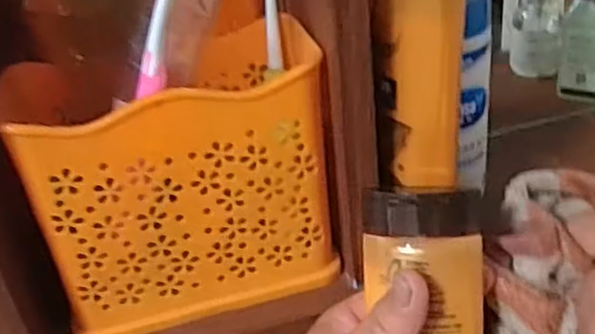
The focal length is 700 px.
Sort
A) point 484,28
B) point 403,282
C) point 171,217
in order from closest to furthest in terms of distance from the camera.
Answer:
1. point 403,282
2. point 171,217
3. point 484,28

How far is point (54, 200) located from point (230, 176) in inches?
2.84

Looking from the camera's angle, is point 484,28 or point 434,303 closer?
point 434,303

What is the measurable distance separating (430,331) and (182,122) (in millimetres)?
132

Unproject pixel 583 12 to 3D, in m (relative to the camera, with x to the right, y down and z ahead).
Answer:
(0.183, -0.099, 0.448)

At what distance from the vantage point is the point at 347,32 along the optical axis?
0.899 ft

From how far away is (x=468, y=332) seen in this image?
289 millimetres

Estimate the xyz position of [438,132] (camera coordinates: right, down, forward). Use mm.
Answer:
(61, -15, 304)

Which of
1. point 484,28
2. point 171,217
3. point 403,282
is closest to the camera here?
point 403,282

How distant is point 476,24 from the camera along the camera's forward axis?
1.105ft

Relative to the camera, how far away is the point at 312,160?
1.025 ft

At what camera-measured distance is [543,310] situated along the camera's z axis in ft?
0.988

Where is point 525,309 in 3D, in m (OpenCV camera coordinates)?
(0.098, 0.061, 0.302)

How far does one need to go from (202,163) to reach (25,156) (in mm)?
69

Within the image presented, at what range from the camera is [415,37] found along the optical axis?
28.7cm

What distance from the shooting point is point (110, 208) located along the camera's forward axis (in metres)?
0.294

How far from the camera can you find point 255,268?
336 millimetres

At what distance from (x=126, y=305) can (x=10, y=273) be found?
59mm

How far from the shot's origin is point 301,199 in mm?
320

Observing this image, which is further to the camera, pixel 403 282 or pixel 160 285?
pixel 160 285

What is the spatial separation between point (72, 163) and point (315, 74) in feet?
0.341

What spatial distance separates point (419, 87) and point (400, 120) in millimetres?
19

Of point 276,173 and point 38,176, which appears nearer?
point 38,176
